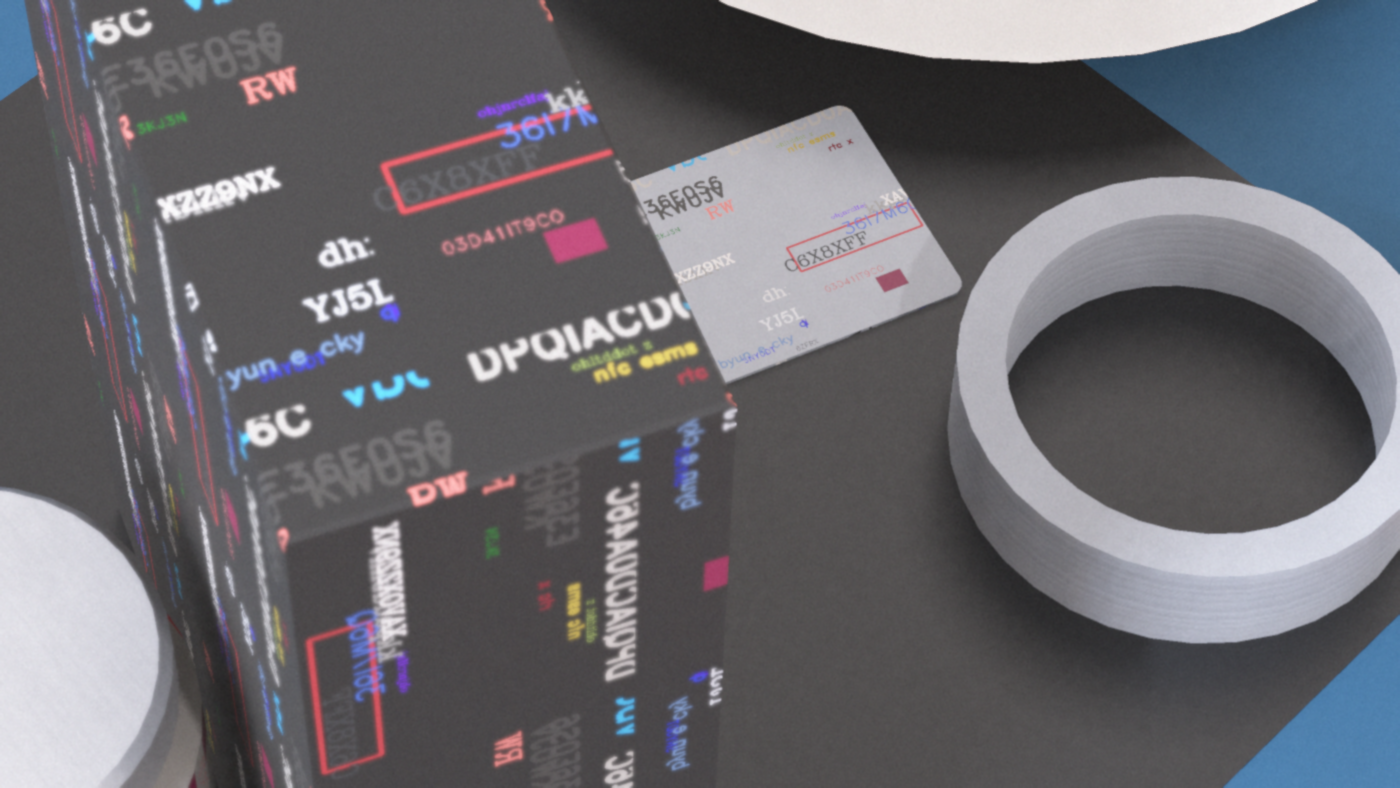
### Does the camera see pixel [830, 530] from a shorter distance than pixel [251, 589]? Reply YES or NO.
NO

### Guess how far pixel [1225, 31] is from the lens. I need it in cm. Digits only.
79.8

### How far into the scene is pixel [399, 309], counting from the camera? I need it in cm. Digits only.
52.0

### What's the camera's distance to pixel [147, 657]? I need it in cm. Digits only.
59.4

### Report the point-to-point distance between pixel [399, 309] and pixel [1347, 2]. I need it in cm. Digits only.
36.8

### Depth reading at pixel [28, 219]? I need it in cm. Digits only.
78.9

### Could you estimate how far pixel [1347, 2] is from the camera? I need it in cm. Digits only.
83.1

